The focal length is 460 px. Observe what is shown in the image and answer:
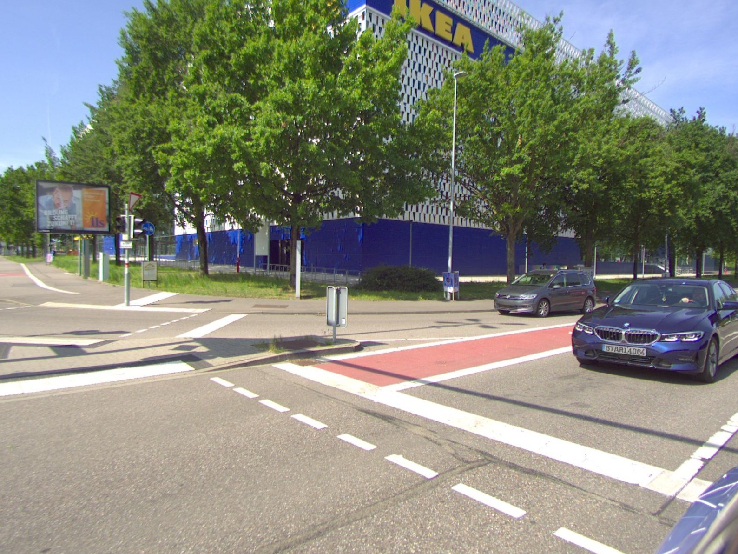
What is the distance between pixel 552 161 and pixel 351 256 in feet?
61.4

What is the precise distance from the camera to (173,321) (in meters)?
12.2

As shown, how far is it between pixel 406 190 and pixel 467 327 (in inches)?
424

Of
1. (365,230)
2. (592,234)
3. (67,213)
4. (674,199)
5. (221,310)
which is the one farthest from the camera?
(365,230)

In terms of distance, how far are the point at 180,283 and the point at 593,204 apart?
27.2m

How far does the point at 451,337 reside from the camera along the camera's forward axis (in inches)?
411

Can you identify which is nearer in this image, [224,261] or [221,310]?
[221,310]

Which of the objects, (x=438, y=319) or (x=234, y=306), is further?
(x=234, y=306)

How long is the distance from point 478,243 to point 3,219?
2703 inches

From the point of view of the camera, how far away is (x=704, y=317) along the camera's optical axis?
6.91 metres

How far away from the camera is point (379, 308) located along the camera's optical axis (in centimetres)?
1704

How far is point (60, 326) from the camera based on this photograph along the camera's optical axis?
1059cm

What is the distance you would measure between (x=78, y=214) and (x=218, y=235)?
104ft

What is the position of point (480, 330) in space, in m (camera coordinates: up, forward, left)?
(-1.30, 11.97, -2.82)

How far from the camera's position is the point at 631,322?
6961 millimetres

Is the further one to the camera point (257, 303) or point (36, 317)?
point (257, 303)

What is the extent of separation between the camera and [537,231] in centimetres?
3692

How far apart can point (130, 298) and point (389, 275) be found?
13029mm

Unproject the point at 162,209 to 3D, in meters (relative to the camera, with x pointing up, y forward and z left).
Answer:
(5.73, 39.61, 18.21)

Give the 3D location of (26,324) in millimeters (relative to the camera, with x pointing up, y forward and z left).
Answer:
(-1105, 10584, 8207)

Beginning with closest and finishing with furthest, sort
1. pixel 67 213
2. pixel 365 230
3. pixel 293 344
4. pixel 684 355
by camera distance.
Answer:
pixel 684 355, pixel 293 344, pixel 67 213, pixel 365 230

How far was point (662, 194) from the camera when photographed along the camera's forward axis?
97.4 ft

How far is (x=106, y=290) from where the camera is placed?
63.4ft
